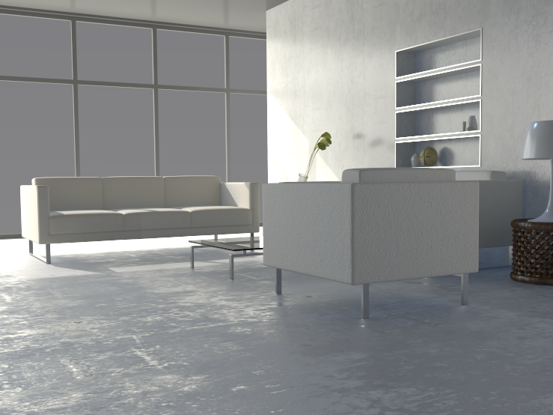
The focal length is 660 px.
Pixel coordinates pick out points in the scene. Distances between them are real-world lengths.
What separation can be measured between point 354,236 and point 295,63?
176 inches

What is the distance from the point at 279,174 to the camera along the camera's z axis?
736 centimetres

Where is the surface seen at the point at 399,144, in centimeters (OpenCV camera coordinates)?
(103, -53, 568)

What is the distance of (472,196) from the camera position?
3.19m

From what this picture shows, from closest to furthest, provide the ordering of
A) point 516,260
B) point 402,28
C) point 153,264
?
point 516,260
point 153,264
point 402,28

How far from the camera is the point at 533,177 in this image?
4.48m

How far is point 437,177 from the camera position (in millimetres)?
3160

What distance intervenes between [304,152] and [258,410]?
5.26 meters

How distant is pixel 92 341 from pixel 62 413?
802 millimetres

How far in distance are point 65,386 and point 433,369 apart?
115 cm

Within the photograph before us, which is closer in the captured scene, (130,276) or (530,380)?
(530,380)

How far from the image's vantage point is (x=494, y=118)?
475cm

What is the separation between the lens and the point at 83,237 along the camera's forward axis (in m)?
5.04

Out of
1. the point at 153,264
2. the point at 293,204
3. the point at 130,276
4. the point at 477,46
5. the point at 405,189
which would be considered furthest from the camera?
the point at 477,46

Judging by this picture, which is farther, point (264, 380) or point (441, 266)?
point (441, 266)

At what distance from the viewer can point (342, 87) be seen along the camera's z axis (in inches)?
248

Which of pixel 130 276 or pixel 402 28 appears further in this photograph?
pixel 402 28

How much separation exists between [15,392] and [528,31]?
394 cm

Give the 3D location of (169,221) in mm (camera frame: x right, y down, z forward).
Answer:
(-873, 113, 5373)

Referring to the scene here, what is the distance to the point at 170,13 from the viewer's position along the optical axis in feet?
24.6

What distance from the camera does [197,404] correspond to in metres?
1.80

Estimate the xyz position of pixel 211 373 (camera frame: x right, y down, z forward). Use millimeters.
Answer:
(-207, 528, 2095)

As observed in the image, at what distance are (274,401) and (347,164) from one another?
15.0 ft
